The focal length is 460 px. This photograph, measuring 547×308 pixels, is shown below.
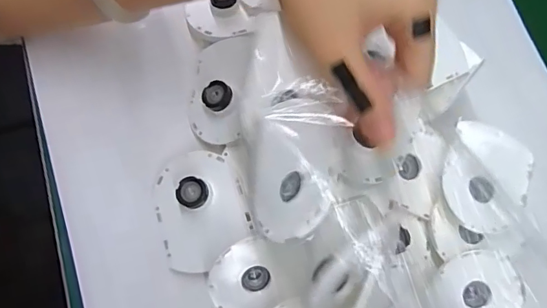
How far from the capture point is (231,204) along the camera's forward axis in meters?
0.292

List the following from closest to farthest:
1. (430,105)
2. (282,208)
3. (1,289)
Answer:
(282,208) < (430,105) < (1,289)

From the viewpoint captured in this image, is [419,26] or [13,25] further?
[13,25]

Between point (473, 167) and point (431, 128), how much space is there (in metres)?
0.038

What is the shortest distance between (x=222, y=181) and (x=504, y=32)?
256 millimetres

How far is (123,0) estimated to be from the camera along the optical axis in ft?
0.845

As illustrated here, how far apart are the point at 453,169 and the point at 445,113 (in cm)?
4.1

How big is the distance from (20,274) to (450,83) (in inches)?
18.48

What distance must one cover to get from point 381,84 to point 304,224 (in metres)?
0.090

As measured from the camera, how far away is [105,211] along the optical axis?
30.0cm

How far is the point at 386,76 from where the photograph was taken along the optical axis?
22.1 cm

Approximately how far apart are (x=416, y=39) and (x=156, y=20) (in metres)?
0.208

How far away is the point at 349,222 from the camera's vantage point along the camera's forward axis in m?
0.275

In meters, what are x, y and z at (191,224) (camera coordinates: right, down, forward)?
(-0.052, 0.045, 0.292)

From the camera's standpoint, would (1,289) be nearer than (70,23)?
No

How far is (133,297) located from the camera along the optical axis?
0.934 feet

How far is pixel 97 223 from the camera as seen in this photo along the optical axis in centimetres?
29.9

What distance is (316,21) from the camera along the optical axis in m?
0.212

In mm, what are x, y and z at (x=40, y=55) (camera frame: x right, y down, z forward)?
(-164, -69, 324)

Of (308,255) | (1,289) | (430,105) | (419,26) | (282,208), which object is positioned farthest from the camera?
(1,289)

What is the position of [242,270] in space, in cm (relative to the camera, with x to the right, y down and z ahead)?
(-1.9, 7.0, 27.7)

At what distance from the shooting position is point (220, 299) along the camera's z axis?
27.8 centimetres
